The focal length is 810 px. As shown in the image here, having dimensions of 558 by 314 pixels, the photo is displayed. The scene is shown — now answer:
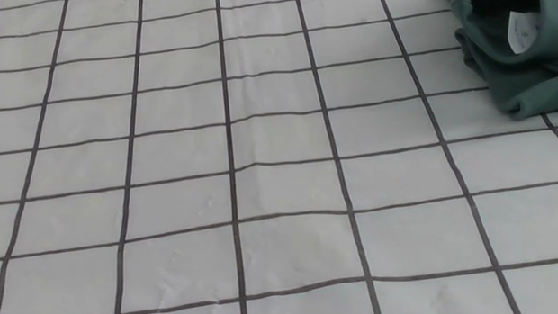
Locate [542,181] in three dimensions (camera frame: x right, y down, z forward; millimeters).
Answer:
(106, 10, 331)

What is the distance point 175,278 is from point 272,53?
170 millimetres

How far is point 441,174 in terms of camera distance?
1.122ft

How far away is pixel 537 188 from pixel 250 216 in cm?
11.5

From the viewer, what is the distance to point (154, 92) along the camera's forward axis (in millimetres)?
419

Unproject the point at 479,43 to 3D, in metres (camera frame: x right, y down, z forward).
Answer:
(0.089, -0.050, 0.370)

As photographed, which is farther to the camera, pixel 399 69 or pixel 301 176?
pixel 399 69

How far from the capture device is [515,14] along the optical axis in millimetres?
362

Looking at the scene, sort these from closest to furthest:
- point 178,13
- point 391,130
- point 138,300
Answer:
point 138,300 → point 391,130 → point 178,13

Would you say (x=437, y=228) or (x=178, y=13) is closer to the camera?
(x=437, y=228)

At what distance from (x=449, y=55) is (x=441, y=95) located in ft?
0.121

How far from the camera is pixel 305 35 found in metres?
0.451

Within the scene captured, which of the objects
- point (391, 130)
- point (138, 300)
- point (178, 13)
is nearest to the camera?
point (138, 300)

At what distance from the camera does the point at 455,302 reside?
0.285 metres

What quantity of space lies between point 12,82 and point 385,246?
0.779 feet

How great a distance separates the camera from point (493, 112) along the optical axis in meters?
0.374

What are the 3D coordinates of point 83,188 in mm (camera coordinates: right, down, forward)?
(-87, 14, 359)

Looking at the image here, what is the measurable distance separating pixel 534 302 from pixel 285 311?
0.086 metres

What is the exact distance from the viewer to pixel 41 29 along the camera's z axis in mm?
486

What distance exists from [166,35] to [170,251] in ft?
0.599

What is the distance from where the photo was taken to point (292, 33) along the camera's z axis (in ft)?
1.490

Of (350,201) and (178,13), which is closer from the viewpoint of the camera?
(350,201)

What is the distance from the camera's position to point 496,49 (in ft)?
1.206
